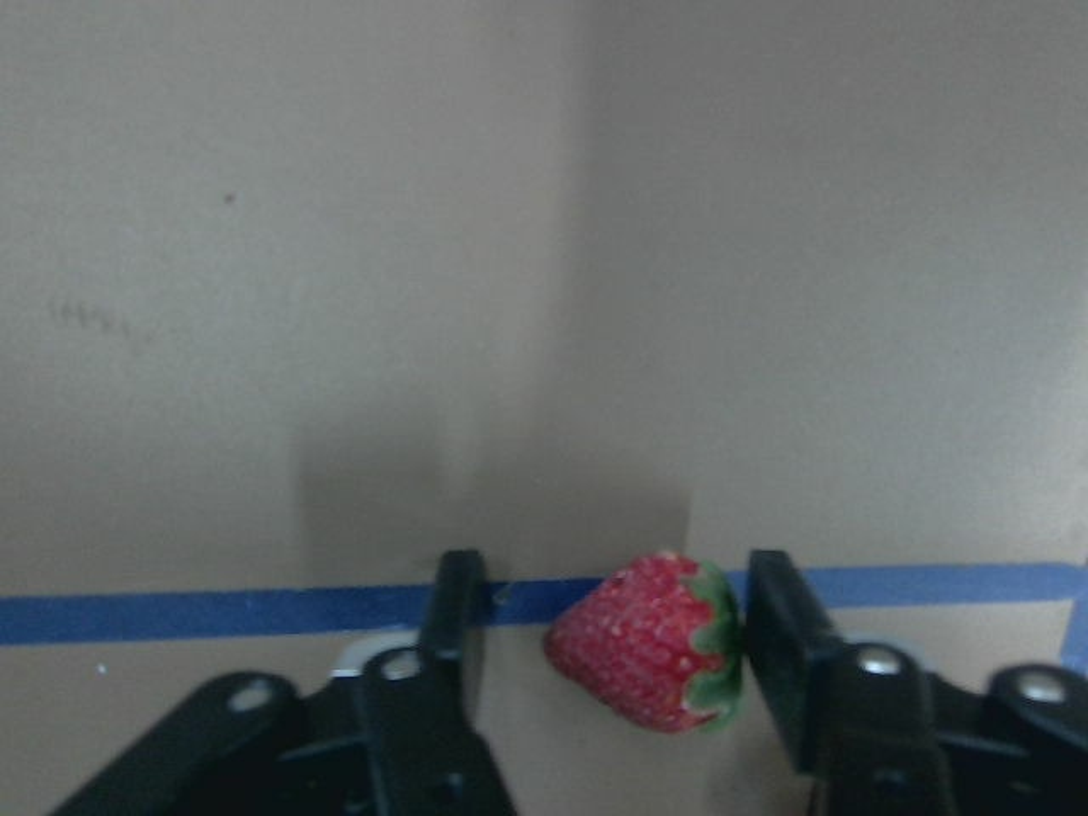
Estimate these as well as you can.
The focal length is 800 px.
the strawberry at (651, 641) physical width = 3.0 cm.
